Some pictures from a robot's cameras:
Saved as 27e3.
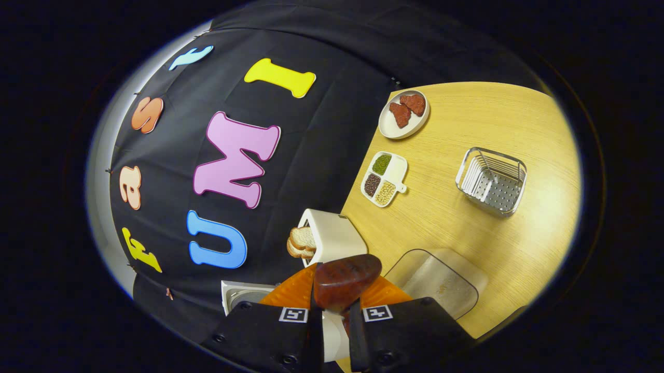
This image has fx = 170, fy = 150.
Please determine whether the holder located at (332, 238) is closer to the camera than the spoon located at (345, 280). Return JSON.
{"result": false}
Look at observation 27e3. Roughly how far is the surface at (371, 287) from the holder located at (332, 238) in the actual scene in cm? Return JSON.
{"result_cm": 32.6}
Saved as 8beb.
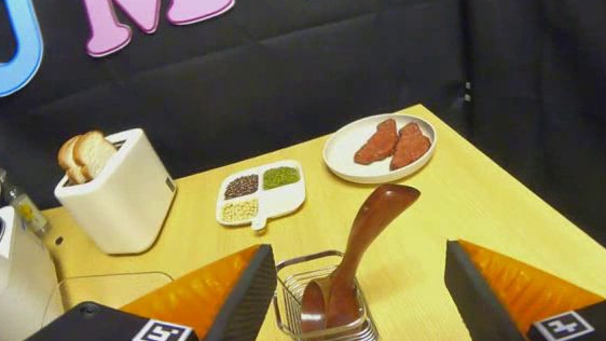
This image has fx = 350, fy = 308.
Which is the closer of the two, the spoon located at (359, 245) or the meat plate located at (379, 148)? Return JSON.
{"result": "spoon"}
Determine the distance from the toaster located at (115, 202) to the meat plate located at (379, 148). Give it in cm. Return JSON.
{"result_cm": 45.1}
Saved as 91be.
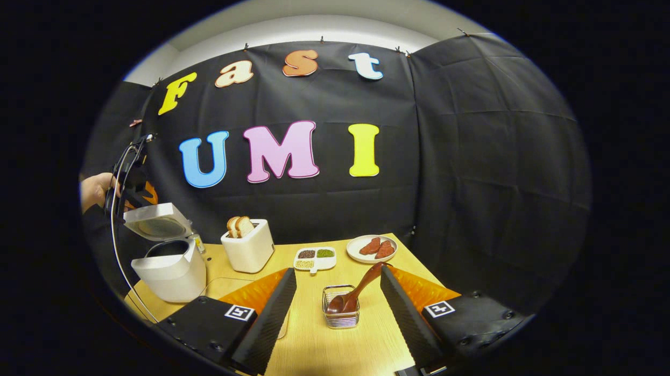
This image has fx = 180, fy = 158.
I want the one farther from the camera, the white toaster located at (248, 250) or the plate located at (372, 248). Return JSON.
{"result": "plate"}
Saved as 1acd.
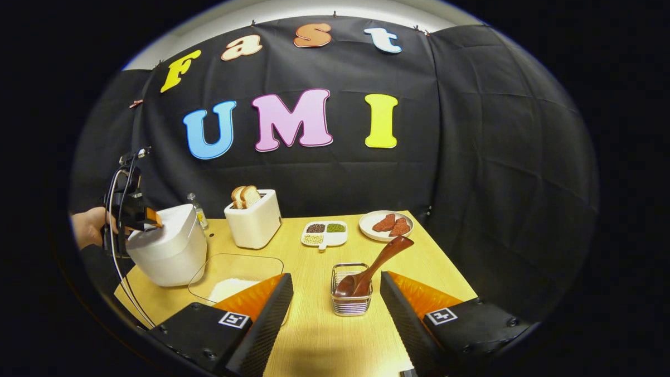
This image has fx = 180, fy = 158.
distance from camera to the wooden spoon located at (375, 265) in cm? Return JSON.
{"result_cm": 27.6}
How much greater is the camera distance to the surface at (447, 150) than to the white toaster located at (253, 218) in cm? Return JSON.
{"result_cm": 30.0}
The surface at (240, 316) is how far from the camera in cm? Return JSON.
{"result_cm": 6.0}
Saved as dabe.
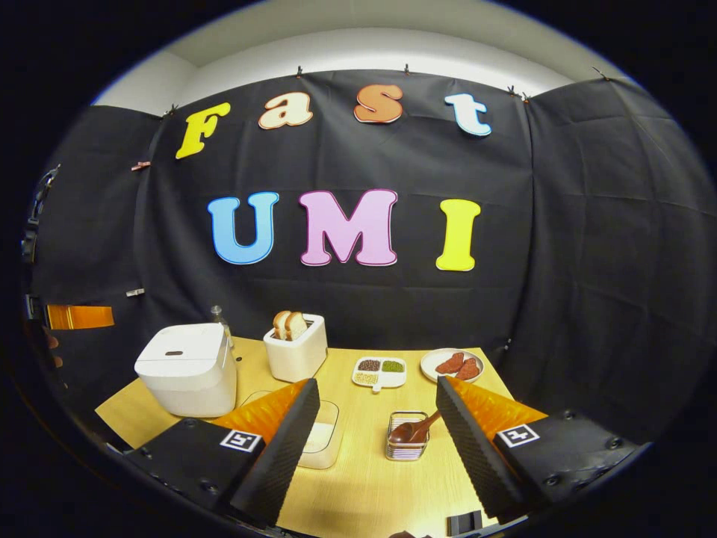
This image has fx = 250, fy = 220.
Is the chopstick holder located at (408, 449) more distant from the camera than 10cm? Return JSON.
{"result": true}
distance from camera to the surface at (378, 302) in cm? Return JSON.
{"result_cm": 90.2}
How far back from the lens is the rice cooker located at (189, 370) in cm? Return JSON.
{"result_cm": 38.0}
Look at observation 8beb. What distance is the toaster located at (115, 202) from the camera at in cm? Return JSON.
{"result_cm": 48.9}
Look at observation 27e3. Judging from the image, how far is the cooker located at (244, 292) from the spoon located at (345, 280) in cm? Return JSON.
{"result_cm": 49.0}
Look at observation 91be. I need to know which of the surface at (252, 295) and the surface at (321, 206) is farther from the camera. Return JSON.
{"result": "surface at (321, 206)"}
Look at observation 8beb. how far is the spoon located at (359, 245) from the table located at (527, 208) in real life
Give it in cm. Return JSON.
{"result_cm": 26.6}
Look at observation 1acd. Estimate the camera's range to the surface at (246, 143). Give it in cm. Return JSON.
{"result_cm": 73.1}
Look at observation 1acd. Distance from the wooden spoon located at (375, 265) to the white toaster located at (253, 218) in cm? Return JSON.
{"result_cm": 40.1}
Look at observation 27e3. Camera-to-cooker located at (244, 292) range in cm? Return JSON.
{"result_cm": 35.3}
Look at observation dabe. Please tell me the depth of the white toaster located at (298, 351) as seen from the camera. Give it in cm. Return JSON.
{"result_cm": 59.5}
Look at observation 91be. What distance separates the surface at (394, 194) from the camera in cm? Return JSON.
{"result_cm": 93.1}
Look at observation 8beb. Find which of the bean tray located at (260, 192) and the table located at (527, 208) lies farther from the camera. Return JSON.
{"result": "bean tray"}
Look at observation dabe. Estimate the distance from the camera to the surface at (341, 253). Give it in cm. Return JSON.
{"result_cm": 87.3}
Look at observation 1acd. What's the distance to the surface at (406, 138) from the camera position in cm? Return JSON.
{"result_cm": 82.1}
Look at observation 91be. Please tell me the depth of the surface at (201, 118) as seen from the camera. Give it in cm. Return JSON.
{"result_cm": 64.8}
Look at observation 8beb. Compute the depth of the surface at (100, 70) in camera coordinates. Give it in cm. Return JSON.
{"result_cm": 65.7}
